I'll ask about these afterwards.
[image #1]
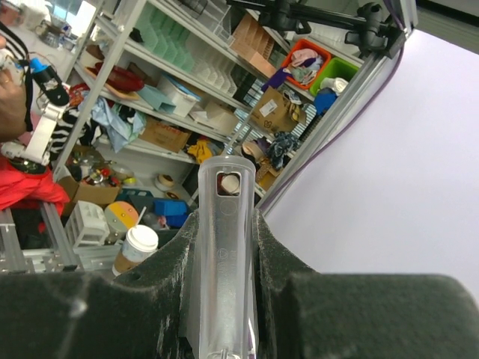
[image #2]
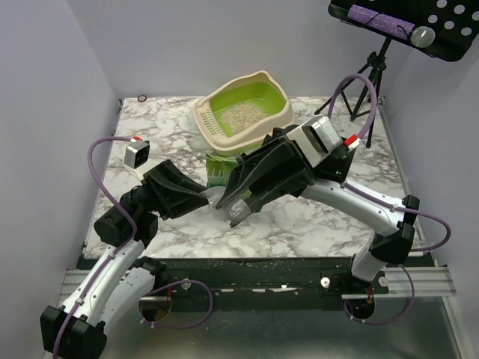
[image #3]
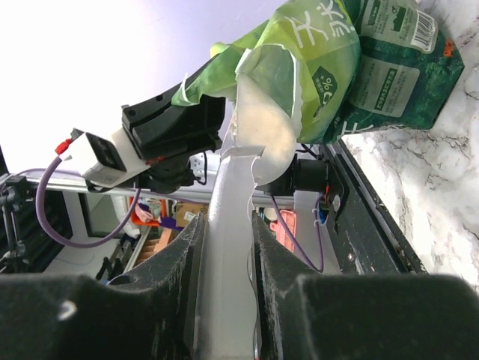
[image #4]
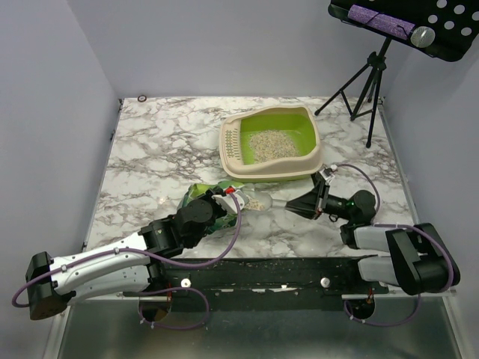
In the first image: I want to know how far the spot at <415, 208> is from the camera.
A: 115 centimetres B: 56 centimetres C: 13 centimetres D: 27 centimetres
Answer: B
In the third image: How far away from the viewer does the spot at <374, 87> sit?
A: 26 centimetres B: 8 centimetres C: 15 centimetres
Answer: A
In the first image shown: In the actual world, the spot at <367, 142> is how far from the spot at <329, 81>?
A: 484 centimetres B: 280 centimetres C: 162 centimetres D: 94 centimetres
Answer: C
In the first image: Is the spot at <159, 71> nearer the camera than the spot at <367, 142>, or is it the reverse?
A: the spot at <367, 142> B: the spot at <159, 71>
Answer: A
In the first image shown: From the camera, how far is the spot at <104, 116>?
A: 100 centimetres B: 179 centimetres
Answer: B
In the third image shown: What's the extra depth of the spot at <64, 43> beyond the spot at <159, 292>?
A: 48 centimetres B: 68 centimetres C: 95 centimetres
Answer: B
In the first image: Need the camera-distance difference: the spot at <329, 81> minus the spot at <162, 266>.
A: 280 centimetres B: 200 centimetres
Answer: B
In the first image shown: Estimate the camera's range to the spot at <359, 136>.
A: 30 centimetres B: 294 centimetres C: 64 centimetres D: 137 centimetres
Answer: C
